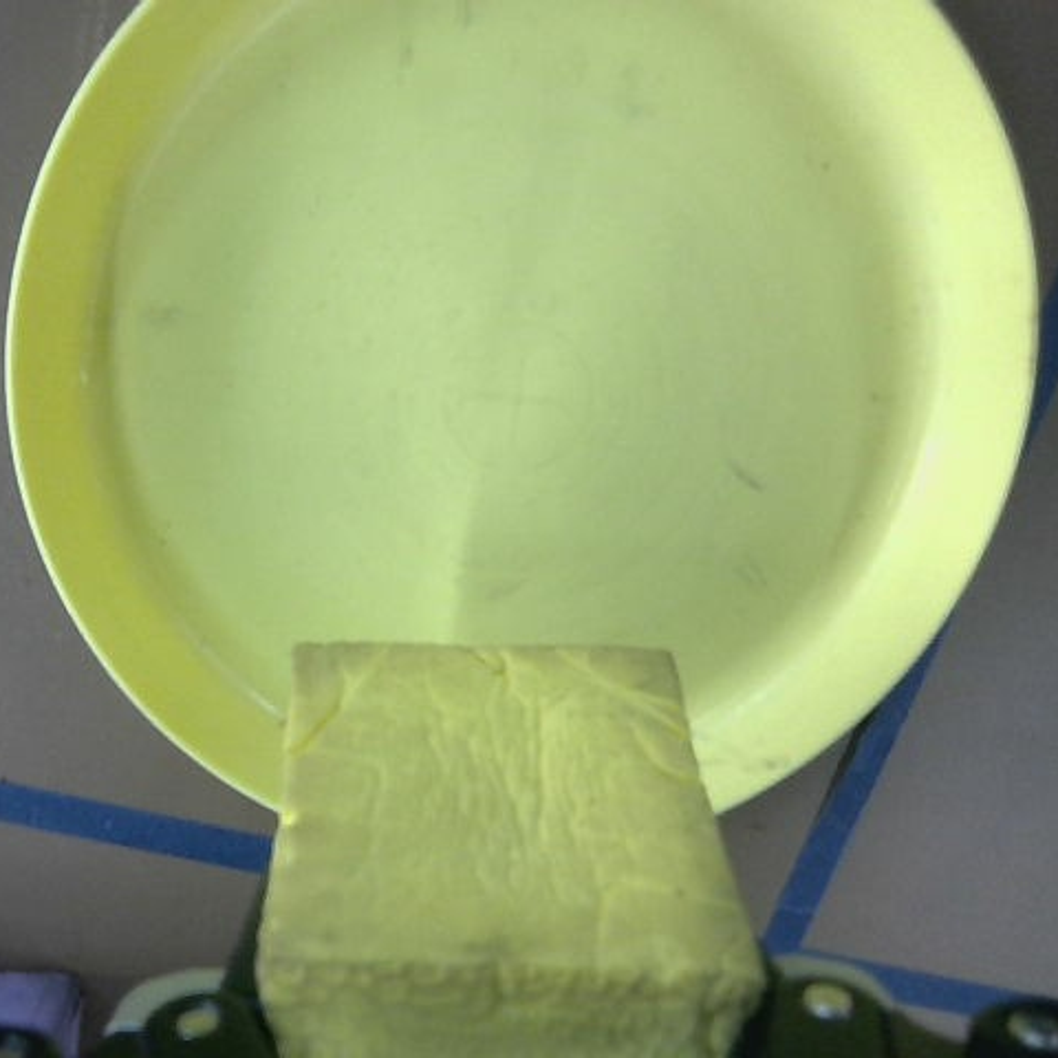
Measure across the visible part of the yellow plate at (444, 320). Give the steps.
Actual size: about 18.7 cm
Edges: (9, 404), (1026, 404)
Apparent size = 1026 - 9 = 1017 px
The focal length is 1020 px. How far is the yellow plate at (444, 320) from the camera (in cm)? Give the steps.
Distance = focal length * actual size / apparent size = 1020 * 18.7 / 1017 = 18.8 cm
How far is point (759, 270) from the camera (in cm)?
19.6
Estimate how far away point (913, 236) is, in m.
0.190
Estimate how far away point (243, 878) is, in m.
0.234
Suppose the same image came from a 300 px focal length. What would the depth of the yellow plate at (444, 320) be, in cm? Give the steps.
Distance = focal length * actual size / apparent size = 300 * 18.7 / 1017 = 5.5 cm
